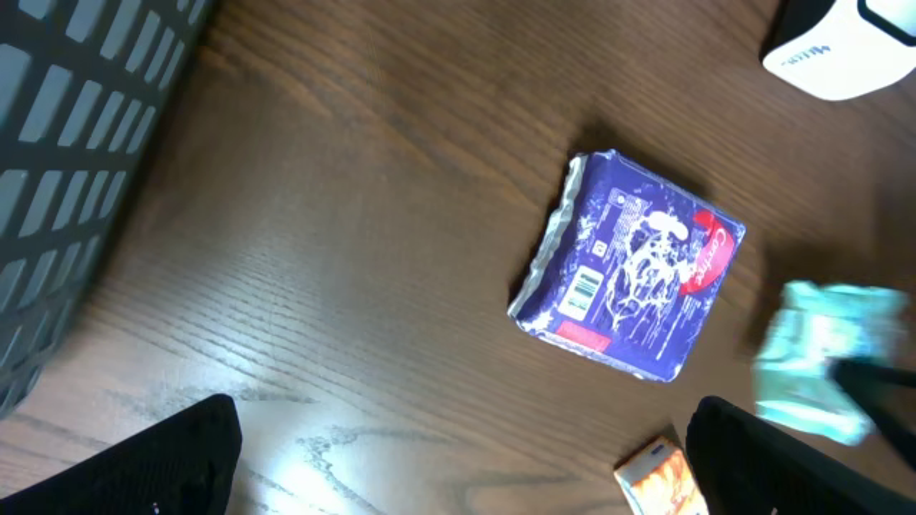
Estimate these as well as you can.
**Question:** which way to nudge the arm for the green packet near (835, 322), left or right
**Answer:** Right, as far as I can tell.

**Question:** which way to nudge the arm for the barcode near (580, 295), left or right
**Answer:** Right, as far as I can tell.

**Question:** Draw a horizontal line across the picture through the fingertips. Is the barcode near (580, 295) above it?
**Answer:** Yes.

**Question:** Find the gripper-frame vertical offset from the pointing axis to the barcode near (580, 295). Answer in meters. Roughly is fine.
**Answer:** For the arm to point straight at the barcode near (580, 295), its up/down shift in the gripper frame is 0.08 m down.

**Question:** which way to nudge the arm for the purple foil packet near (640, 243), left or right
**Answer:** Right, as far as I can tell.

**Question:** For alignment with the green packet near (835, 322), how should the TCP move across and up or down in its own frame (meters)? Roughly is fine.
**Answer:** To line the gripper up with the green packet near (835, 322) in its own frame, it should move 0.27 m to the right and 0.12 m down.

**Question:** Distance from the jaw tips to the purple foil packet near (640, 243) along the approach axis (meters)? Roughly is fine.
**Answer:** Roughly 0.20 m ahead of the tips.

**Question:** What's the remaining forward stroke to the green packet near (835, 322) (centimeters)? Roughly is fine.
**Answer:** Close to 21 cm.

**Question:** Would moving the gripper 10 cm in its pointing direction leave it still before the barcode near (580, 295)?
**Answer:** yes

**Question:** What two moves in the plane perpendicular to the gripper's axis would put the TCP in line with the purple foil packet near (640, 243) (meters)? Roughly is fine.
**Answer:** You'd move 0.12 m to the right and 0.05 m down.

